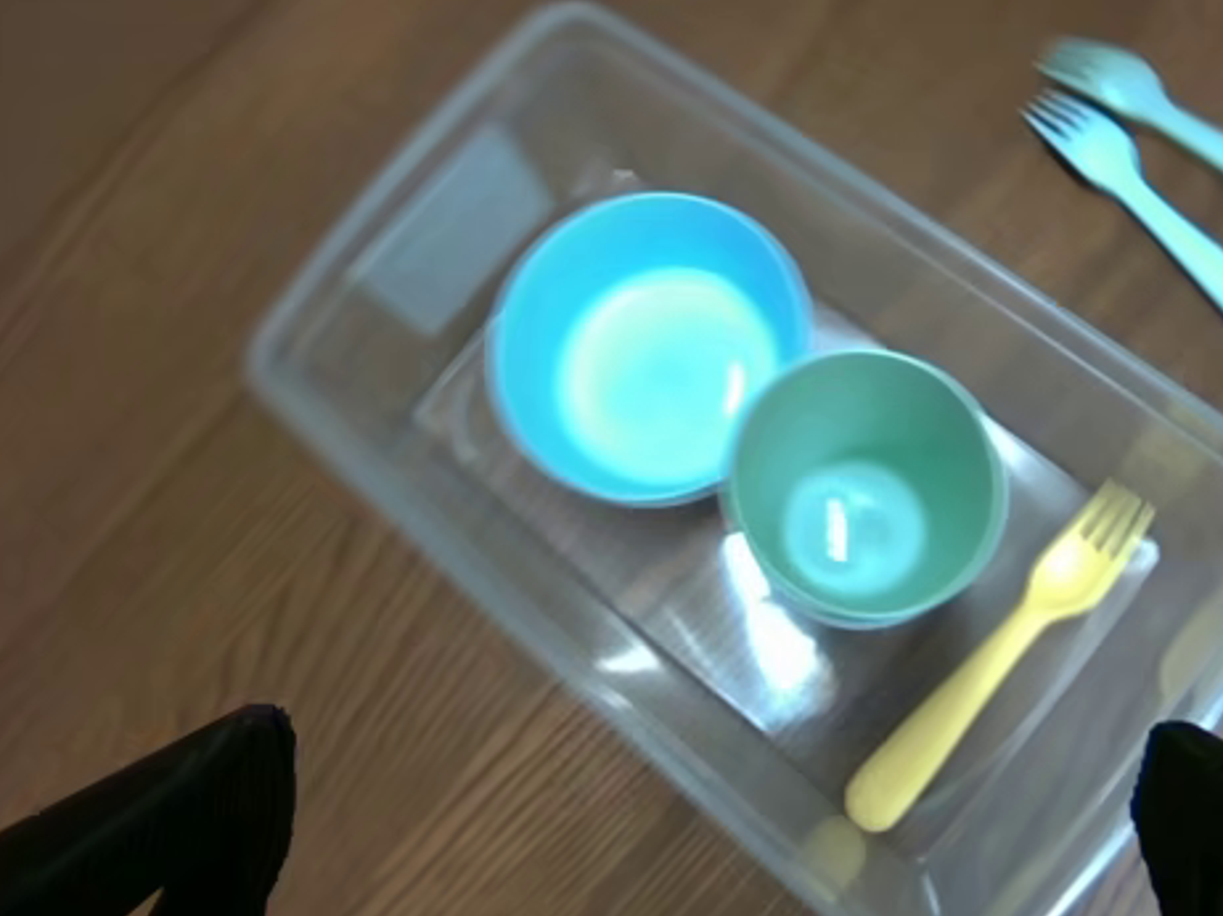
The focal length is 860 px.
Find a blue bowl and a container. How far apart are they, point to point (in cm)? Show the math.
Blue bowl: pixel (649, 326), depth: about 36.8 cm
Container: pixel (755, 697), depth: about 34.8 cm
Offset across the image: about 15.9 cm
Depth offset = 36.8 - 34.8 = 2.0 cm
Straight-line distance = sqrt(offset across the image^2 + depth offset^2) = sqrt(15.9^2 + 2.0^2) = 16.0 cm
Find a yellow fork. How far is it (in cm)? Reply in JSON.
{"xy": [1078, 565], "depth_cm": 32.5}
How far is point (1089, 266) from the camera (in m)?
0.366
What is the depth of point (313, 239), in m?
0.427
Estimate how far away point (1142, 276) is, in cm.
36.2
